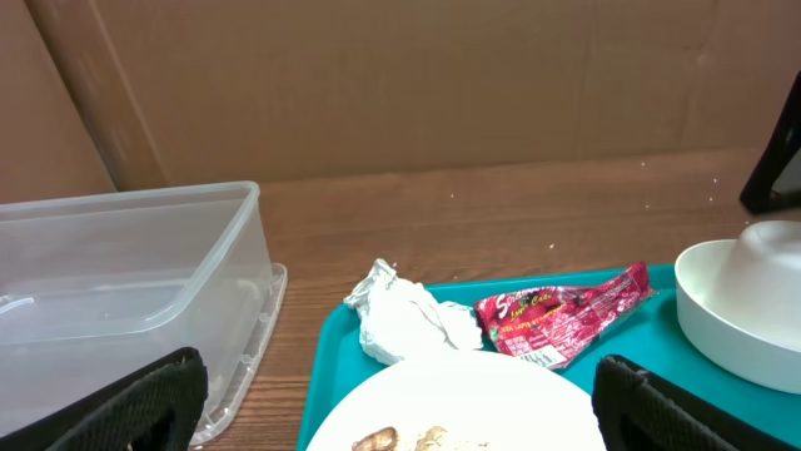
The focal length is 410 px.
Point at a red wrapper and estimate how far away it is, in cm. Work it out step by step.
Pixel: (543, 323)
Edge pixels: (492, 340), (637, 306)
Size in the image = sqrt((637 - 492)**2 + (340 - 306)**2) = 149 px
Physical size ~ 11.1 cm
Distance from the camera = focal length * physical size / size in the image = 410 * 11.1 / 149 = 30.5 cm
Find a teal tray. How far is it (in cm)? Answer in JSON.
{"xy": [646, 337], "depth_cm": 30.0}
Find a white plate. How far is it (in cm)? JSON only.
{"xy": [479, 393], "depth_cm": 25.7}
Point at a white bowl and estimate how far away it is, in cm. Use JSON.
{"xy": [764, 361], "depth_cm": 23.6}
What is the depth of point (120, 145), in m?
0.637
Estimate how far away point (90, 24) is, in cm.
54.6
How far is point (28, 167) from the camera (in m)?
0.527
